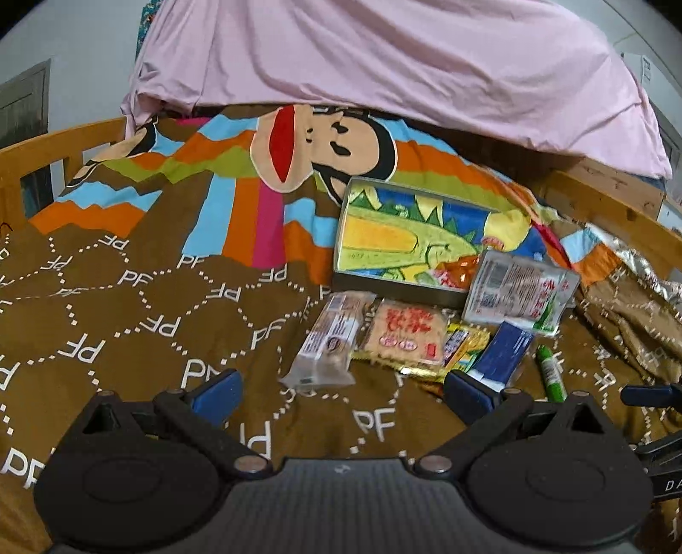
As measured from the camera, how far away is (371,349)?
274 mm

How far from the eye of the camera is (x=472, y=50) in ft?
1.741

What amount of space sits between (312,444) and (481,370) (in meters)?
0.170

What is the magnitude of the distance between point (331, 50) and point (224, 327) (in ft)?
2.379

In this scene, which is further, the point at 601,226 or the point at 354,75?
the point at 354,75

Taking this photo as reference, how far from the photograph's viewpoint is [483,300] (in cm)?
35.2

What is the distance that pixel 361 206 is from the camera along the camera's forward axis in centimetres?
52.2

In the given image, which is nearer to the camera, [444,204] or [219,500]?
[219,500]

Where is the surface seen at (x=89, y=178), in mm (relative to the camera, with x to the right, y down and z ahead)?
(-404, -188, 354)

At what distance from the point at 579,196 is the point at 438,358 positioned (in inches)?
25.81

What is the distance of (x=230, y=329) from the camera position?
0.255 meters

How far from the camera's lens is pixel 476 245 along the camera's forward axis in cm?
49.7

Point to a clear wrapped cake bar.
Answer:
(325, 341)

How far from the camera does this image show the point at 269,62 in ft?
1.998

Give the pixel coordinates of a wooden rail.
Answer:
(56, 144)

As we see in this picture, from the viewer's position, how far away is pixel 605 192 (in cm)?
51.5

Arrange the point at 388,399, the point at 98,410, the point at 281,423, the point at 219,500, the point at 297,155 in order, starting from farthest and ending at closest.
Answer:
the point at 297,155
the point at 388,399
the point at 281,423
the point at 98,410
the point at 219,500

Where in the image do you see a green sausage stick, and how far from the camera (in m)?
(550, 373), 0.271 m

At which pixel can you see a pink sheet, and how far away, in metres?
(383, 64), 0.601 metres

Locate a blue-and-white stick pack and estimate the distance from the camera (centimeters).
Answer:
(501, 353), 28.9 centimeters

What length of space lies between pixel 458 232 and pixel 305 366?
40.1cm

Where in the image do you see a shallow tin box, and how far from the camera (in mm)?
(415,237), 485 mm

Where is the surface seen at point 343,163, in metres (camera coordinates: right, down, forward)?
(0.000, -0.246, 0.550)
